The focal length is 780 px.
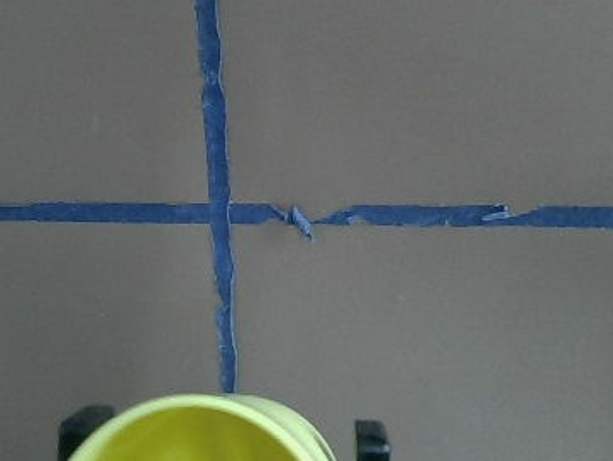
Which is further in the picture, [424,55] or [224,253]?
[224,253]

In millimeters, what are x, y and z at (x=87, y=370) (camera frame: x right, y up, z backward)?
(-110, -70, -388)

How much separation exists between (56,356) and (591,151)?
0.267 metres

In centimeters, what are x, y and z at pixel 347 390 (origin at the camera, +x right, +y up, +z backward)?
(2.0, -7.8, -38.3)

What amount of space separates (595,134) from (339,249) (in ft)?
0.386

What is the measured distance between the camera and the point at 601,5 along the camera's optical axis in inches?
12.33

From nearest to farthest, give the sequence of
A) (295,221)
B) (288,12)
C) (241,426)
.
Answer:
(241,426) → (288,12) → (295,221)

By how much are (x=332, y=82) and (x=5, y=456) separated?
10.35 inches

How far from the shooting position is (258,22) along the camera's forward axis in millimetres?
323

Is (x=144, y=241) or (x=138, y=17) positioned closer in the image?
(x=138, y=17)

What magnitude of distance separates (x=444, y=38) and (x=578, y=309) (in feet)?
0.449

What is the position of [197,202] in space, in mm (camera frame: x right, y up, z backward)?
(-50, 13, -352)

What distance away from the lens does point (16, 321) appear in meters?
0.380

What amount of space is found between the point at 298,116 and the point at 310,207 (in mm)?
42

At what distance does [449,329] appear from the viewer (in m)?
0.367

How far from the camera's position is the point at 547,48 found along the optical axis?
320 mm

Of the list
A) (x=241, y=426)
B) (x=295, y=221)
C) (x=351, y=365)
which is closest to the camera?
(x=241, y=426)

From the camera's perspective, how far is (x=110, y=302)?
37.3 cm

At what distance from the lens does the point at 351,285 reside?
363mm

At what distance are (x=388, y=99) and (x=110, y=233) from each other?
141 millimetres

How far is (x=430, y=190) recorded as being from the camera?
34.4 cm

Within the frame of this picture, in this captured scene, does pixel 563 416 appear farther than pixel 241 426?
Yes

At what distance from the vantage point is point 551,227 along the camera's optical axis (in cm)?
34.7
